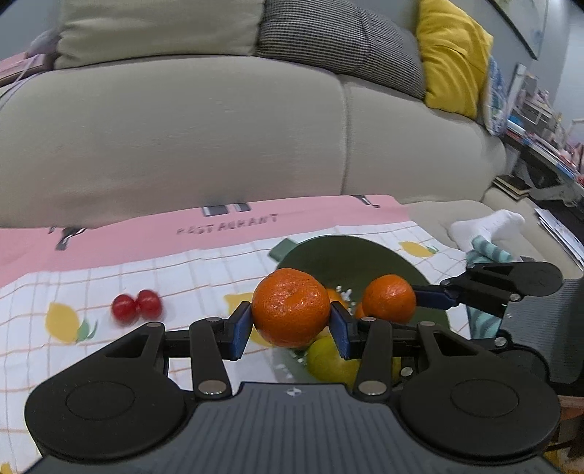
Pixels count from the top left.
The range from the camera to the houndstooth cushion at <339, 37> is 18.5 inches.
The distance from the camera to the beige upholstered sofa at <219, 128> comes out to 17.0 inches.
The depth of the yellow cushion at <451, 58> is 22.9 inches.
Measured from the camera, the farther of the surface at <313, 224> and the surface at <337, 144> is the surface at <337, 144>.
